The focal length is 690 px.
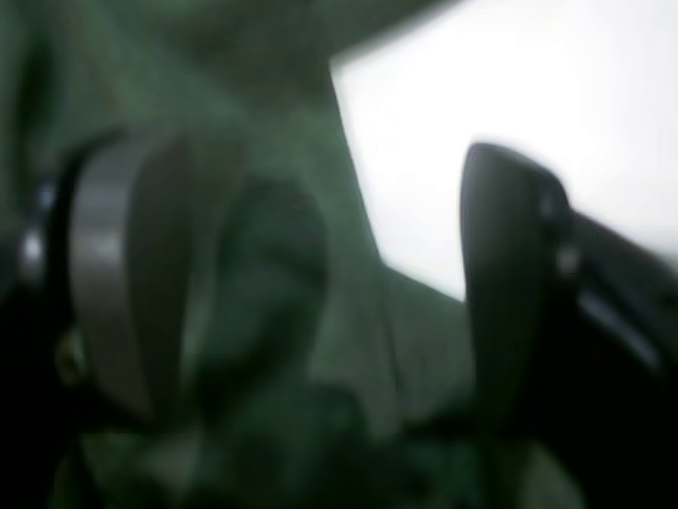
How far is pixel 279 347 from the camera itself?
136mm

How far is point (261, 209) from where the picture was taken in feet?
0.45

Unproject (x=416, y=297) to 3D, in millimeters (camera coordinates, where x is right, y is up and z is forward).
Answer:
(15, -8, 133)

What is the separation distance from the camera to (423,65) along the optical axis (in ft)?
0.47

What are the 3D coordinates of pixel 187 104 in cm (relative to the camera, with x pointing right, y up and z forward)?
(-3.0, 3.0, 13.6)

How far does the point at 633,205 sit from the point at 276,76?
0.07m

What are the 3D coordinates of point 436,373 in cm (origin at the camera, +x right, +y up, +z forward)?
(1.8, -2.2, 13.1)

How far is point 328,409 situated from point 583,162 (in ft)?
0.23

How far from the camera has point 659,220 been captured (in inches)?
5.33

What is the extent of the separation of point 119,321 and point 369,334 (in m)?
0.06

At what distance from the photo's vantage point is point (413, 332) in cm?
13.2

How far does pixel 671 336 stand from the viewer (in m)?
0.07

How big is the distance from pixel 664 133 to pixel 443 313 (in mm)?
55

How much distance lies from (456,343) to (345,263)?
0.03 meters

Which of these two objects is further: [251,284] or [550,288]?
[251,284]

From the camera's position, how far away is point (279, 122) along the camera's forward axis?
13.6cm

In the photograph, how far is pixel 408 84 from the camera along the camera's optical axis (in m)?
0.14

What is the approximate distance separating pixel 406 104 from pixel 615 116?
4.1 centimetres

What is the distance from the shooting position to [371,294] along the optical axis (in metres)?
0.13

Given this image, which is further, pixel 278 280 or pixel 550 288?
pixel 278 280
